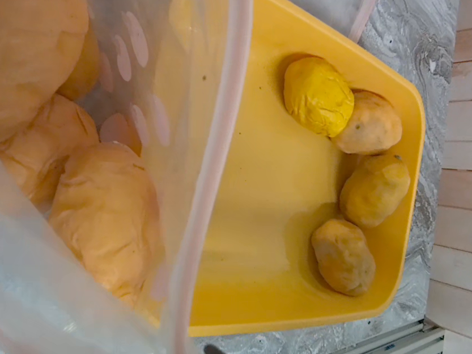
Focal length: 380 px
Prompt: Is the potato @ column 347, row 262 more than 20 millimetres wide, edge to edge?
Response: Yes.

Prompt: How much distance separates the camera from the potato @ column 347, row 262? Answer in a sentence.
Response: That's 408 millimetres.

